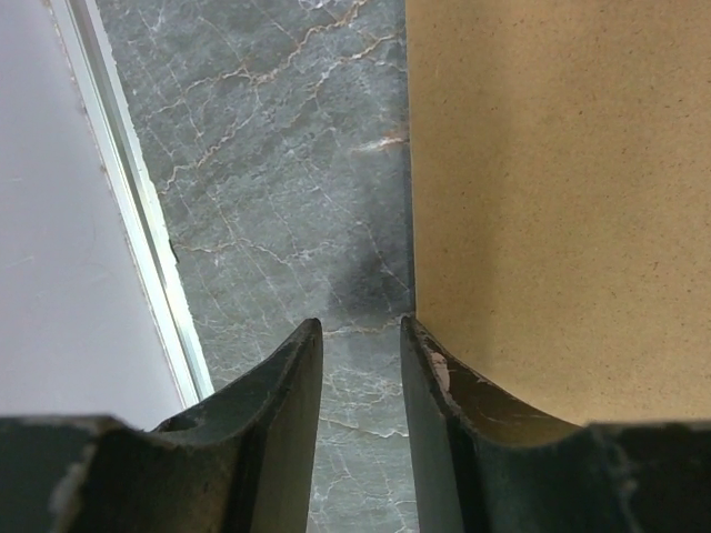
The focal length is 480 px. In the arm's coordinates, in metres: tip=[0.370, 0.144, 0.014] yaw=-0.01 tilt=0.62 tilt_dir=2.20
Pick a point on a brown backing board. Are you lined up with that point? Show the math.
Brown backing board: pixel (621, 121)
Where the gripper would land, going straight down: (371, 317)
Error right in the picture: about 0.061 m
Error up in the picture: about 0.064 m
Picture right, in the arm's axes = (cos(yaw), sin(yaw)) = (cos(-0.01), sin(-0.01)) = (1.000, -0.010)
Picture up, in the arm's axes = (-sin(yaw), cos(yaw)) = (0.010, 1.000)
Move = error right * picture right + error up * picture up = 0.061 * (1.000, -0.010) + 0.064 * (0.010, 1.000) = (0.062, 0.063) m
Goal = tip + move = (0.370, 0.144) + (0.062, 0.063) = (0.432, 0.207) m
Length of the move = sqrt(0.062^2 + 0.063^2) = 0.088 m
Lined up (within 0.02 m)? 0.088 >= 0.02, so no
